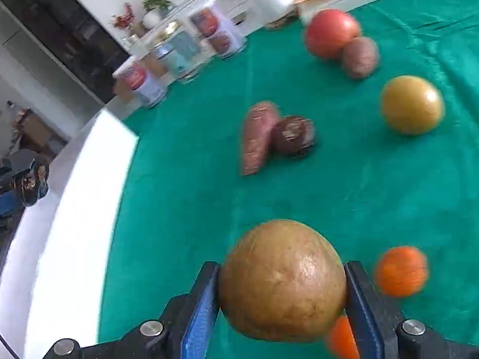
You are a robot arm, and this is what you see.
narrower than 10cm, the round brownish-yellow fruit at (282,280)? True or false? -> True.
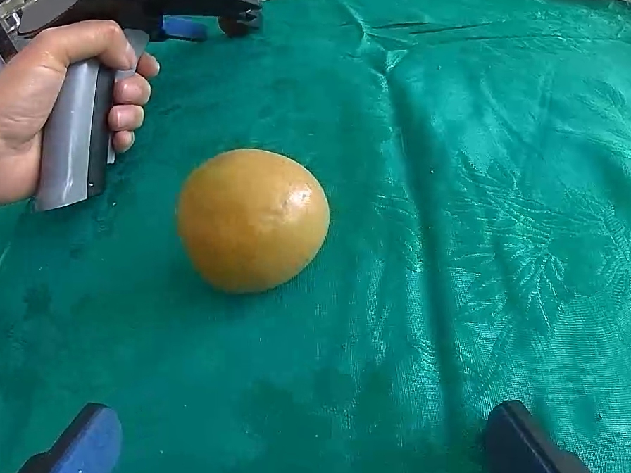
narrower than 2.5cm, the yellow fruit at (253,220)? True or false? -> False.
